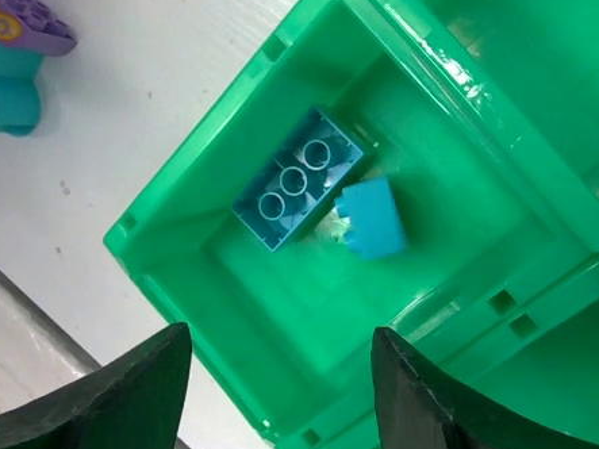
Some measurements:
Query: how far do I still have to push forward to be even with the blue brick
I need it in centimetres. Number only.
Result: 10.1
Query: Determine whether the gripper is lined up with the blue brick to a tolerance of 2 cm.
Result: Nope
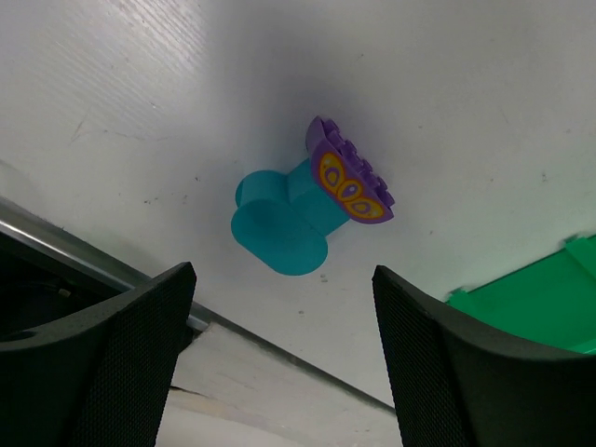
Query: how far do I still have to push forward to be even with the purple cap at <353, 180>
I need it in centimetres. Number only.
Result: 5.8
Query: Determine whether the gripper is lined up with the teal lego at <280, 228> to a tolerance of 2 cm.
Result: Nope
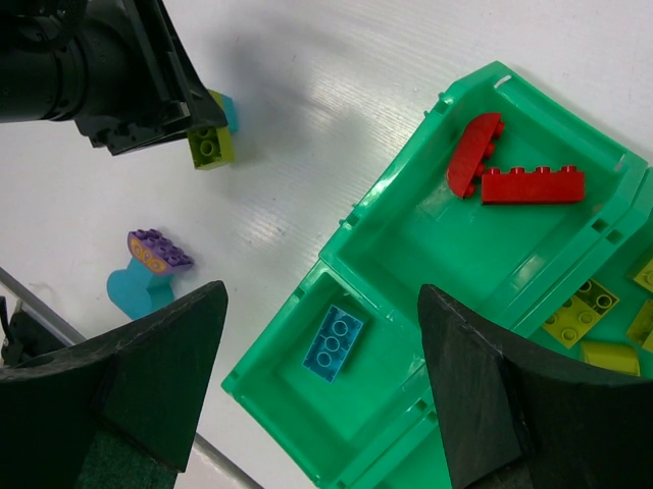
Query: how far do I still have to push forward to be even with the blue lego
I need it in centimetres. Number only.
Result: 7.3
